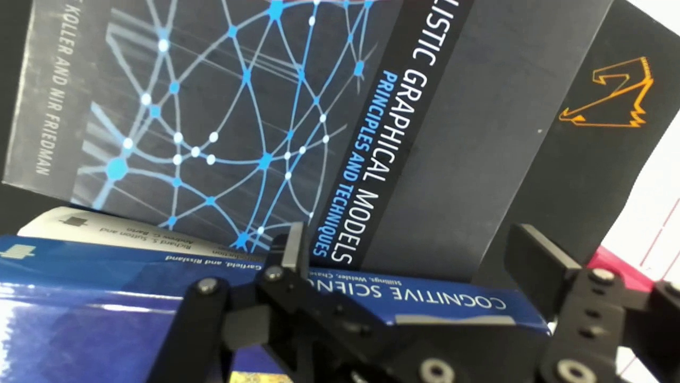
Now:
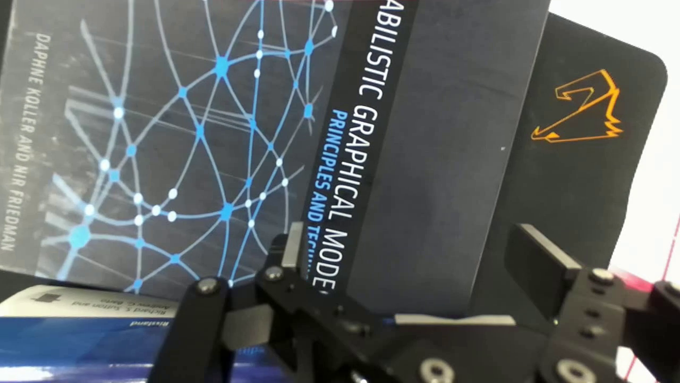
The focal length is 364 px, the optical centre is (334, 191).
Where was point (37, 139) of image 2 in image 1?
[75, 62]
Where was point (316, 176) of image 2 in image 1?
[357, 136]
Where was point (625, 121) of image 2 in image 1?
[650, 113]
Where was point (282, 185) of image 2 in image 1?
[323, 141]
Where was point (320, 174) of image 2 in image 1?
[361, 135]
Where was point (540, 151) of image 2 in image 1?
[564, 132]
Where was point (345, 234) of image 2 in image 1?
[376, 196]
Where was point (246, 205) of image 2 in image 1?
[285, 157]
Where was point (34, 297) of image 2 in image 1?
[62, 219]
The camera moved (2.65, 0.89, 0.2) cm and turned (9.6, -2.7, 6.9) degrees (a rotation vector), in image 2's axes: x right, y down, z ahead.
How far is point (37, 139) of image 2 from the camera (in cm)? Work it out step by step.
Match in image 1: (75, 62)
Lens distortion: small
With the camera's turn undone = (75, 62) rotated by (-9.6, 2.7, -6.9) degrees = (100, 159)
Shift in x = 100 - 37 = 63 px
Pixels from centre = 100 - 334 = -234 px
Depth = (focal length · move right - pixels from centre · move ahead) / shift = (364 · 2.65 - (-234) · 0.2) / 63 = (964.6 - (-46.8)) / 63 = 1011.4 / 63 = 16.1 cm
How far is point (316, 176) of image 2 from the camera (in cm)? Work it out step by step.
Match in image 1: (357, 136)
Lens distortion: small
With the camera's turn undone = (357, 136) rotated by (-9.6, 2.7, -6.9) degrees = (371, 194)
Shift in x = 371 - 316 = 55 px
Pixels from centre = 371 - 334 = 37 px
Depth = (focal length · move right - pixels from centre · move ahead) / shift = (364 · 2.65 - 37 · 0.2) / 55 = (964.6 - 7.4) / 55 = 957.2 / 55 = 17.4 cm
